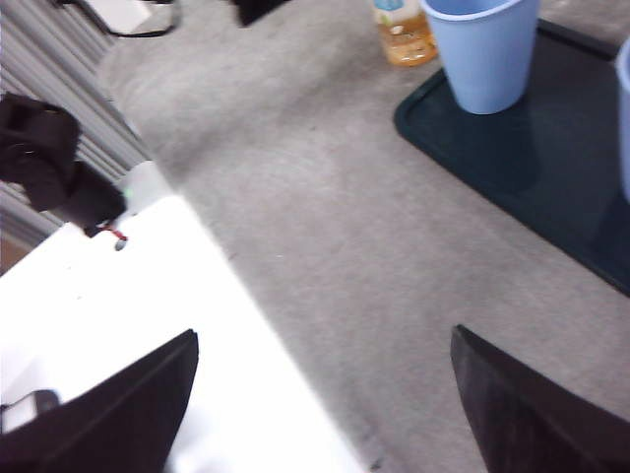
For the tray at pixel (541, 158) to be centred across the width of the image, it must move to the left.
The tray at pixel (541, 158) reaches the blue cup at pixel (484, 36) after moving, by the camera's directions, 5.6 cm left, 7.6 cm up and 3.5 cm back.
